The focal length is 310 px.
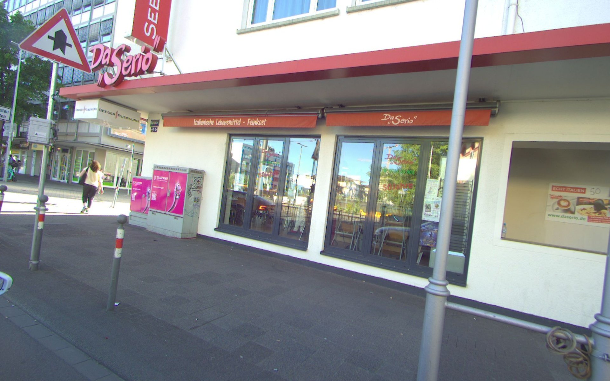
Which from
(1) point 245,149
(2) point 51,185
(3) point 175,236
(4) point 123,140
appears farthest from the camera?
(4) point 123,140

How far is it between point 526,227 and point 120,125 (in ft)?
34.5

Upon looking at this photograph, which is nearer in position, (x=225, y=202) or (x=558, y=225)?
(x=558, y=225)

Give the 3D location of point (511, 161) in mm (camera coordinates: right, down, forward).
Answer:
(3196, -566, 4887)

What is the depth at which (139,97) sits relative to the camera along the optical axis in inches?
310

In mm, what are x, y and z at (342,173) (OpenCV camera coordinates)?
(766, -532, 6692)

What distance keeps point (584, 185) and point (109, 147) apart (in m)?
26.5

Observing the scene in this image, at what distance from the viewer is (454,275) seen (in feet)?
17.2

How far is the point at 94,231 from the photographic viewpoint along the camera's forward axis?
7.47 m

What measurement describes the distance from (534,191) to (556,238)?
96cm

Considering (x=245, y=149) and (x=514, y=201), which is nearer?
(x=514, y=201)

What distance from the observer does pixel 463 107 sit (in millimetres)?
2004

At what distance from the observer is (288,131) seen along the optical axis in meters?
7.02

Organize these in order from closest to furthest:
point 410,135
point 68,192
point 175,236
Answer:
point 410,135 → point 175,236 → point 68,192

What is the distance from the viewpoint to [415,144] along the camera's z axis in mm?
5719

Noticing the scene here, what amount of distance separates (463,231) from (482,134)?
1.58m

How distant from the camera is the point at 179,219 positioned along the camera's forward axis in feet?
25.7

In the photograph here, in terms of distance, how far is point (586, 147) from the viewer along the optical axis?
470cm

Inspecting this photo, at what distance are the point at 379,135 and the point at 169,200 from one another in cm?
546

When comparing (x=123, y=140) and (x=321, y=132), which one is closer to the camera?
(x=321, y=132)

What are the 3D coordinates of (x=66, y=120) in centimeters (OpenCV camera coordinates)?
(-2079, -657, 2719)

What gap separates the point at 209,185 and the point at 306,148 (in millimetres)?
7637

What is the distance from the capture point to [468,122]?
80.6 inches
